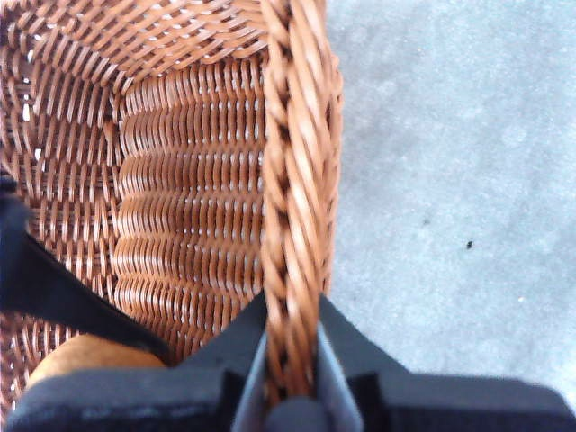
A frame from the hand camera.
Looking at the surface at (x=282, y=400) and the surface at (x=457, y=23), the one further back is the surface at (x=457, y=23).
From the viewpoint of this photo, the surface at (x=475, y=32) is 23 centimeters away.
In the real scene, the surface at (x=304, y=93) and the surface at (x=284, y=229) are separated by 3 centimeters, point to point.
The surface at (x=284, y=229) has a depth from the camera of 10 centimeters.
The surface at (x=282, y=400) and the surface at (x=457, y=23) sit about 22 centimeters from each other.
In the real scene, the surface at (x=526, y=128) and the surface at (x=302, y=162) are separated by 16 centimeters, point to point.
The z-distance from the camera to the surface at (x=304, y=93) is 10 centimeters.
In this image, the depth of the surface at (x=526, y=128) is roughly 21 centimeters.
